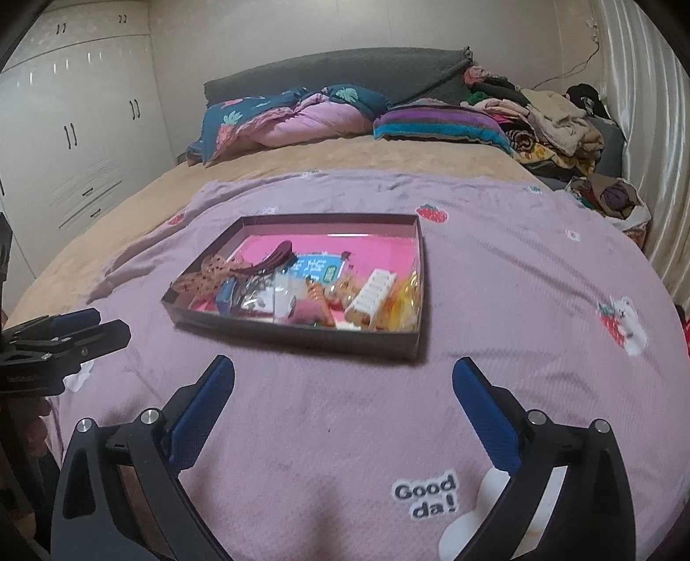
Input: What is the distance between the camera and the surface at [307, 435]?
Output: 7.4 inches
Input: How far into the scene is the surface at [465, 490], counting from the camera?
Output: 5.3 inches
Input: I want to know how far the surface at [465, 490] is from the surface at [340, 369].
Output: 5.9 inches
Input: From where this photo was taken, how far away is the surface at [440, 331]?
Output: 10.0 inches
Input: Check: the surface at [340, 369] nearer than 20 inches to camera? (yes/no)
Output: Yes
